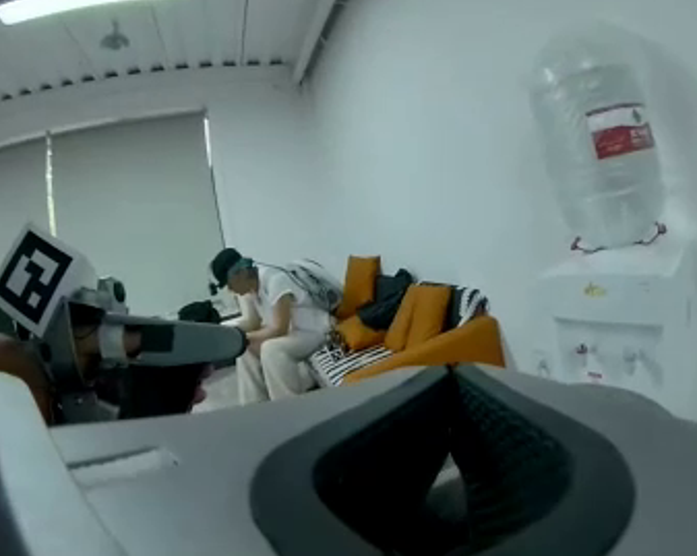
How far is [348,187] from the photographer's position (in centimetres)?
247.9

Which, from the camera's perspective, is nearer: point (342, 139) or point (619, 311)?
point (619, 311)

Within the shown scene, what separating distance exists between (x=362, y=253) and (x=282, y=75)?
2.250m

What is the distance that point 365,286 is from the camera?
232.0 centimetres

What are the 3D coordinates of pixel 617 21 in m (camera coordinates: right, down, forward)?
(0.614, -0.620, 0.410)

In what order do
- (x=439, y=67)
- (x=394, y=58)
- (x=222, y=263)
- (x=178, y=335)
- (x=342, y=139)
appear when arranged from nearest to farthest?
(x=178, y=335) → (x=439, y=67) → (x=394, y=58) → (x=222, y=263) → (x=342, y=139)

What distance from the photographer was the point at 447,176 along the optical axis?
1277mm

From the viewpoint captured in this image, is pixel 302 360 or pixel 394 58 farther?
pixel 302 360

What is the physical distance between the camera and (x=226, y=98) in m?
3.002

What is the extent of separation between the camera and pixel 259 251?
127.43 inches

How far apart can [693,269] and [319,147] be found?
3.081 metres

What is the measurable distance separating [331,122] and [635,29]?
2.420 meters

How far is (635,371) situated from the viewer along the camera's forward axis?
0.462 meters

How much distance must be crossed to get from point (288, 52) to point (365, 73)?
1610 mm

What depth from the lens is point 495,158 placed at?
3.212ft

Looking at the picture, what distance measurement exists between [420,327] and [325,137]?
2088mm

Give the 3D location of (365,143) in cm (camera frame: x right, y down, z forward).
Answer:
(7.8, -88.7, 200.1)

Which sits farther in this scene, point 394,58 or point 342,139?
point 342,139

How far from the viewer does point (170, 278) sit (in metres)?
3.173

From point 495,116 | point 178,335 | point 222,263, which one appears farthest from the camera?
point 222,263

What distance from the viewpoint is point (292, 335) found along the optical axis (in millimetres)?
1915

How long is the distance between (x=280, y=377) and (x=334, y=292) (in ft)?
2.047

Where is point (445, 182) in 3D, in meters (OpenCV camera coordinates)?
(0.418, -0.420, 1.305)
